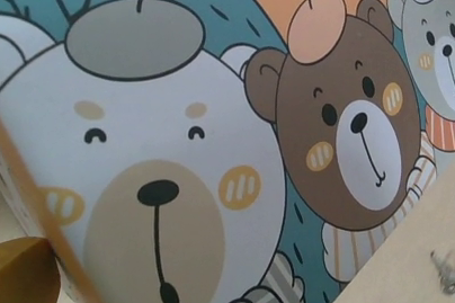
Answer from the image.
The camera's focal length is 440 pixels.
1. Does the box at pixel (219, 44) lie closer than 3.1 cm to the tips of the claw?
No.
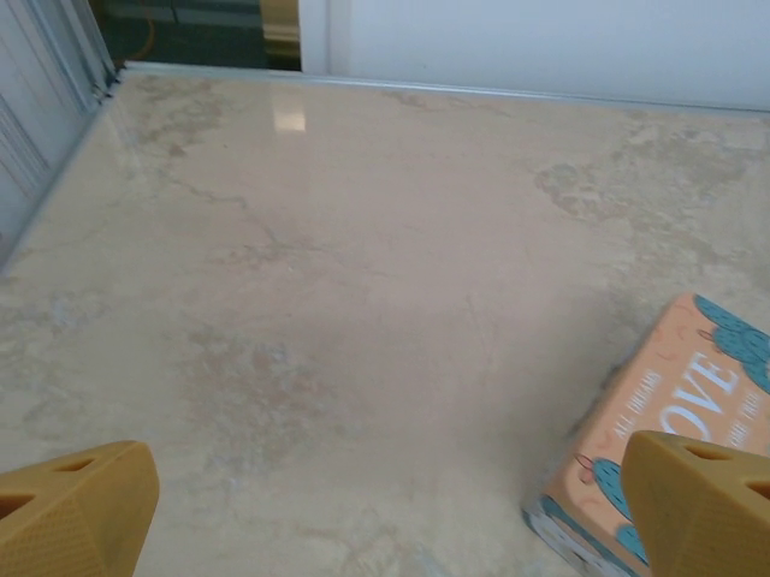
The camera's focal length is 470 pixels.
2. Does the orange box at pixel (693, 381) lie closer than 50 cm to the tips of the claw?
Yes.
